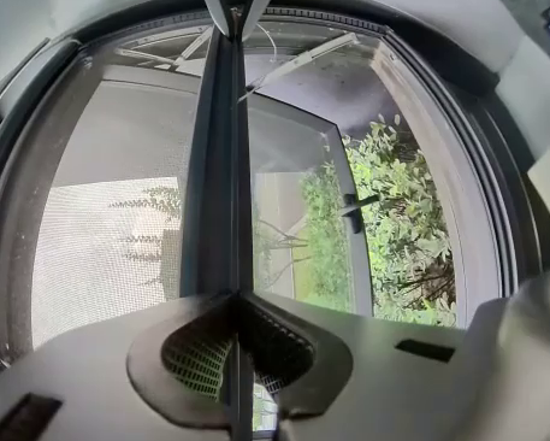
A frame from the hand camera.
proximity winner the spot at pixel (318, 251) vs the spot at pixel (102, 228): spot at pixel (102, 228)
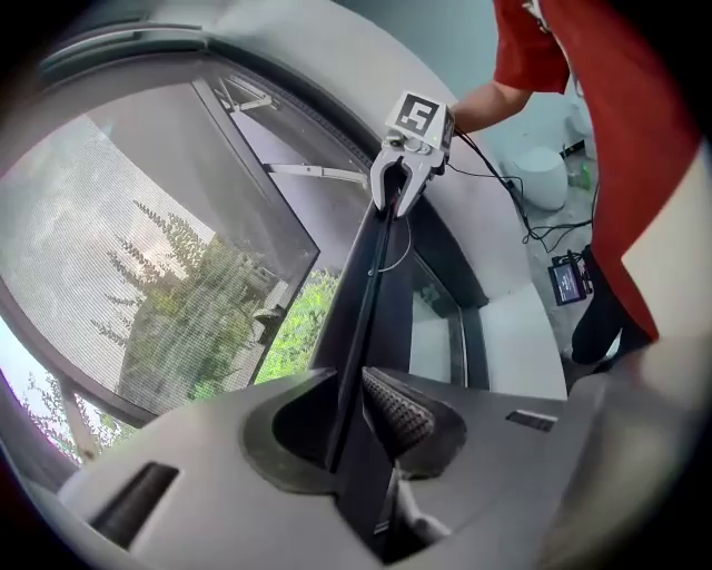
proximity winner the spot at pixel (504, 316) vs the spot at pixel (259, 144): spot at pixel (259, 144)
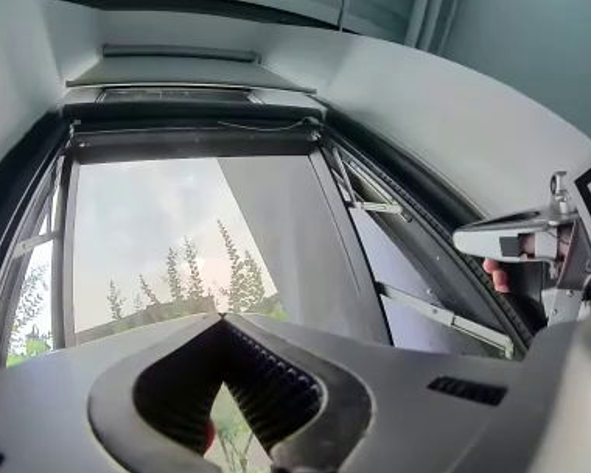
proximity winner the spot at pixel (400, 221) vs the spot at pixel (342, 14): spot at pixel (400, 221)
